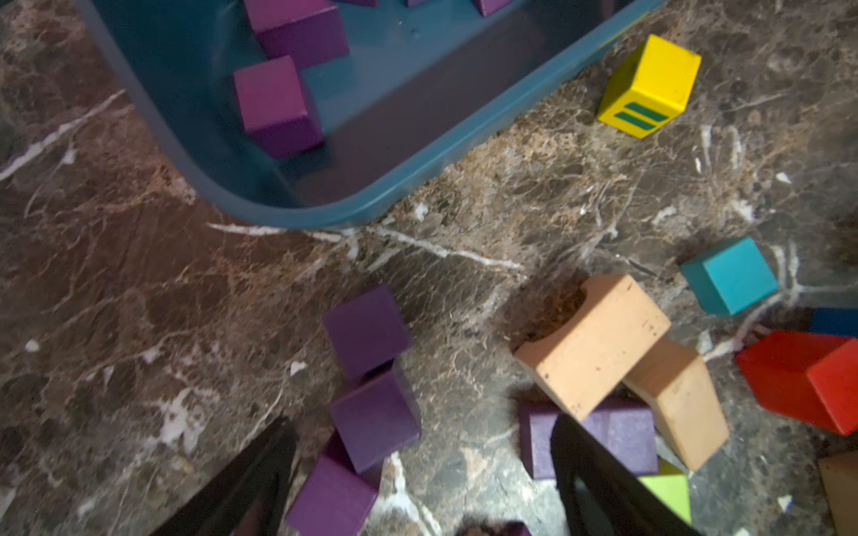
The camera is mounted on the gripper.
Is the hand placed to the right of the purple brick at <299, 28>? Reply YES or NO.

YES

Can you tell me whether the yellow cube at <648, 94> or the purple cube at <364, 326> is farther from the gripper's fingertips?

the yellow cube

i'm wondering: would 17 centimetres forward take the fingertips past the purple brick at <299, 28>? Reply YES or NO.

YES

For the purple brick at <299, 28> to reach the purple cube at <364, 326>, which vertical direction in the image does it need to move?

down

